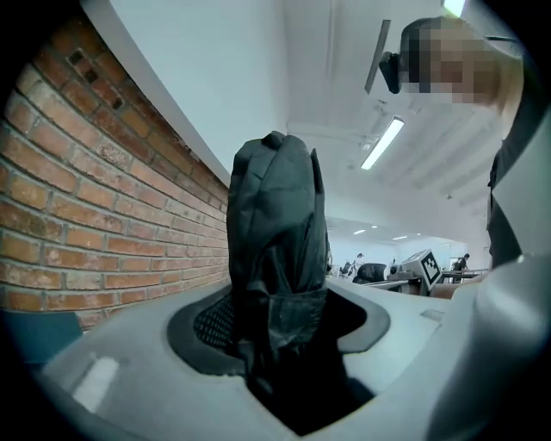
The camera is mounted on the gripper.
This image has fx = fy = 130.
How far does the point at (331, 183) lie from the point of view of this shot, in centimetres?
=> approximately 309.5 centimetres
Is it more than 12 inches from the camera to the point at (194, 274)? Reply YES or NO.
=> YES
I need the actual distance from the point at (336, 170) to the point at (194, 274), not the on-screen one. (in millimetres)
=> approximately 3038 millimetres
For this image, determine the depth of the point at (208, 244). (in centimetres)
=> approximately 71.5 centimetres
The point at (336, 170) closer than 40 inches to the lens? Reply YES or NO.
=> NO
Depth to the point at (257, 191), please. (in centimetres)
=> approximately 8.7 centimetres
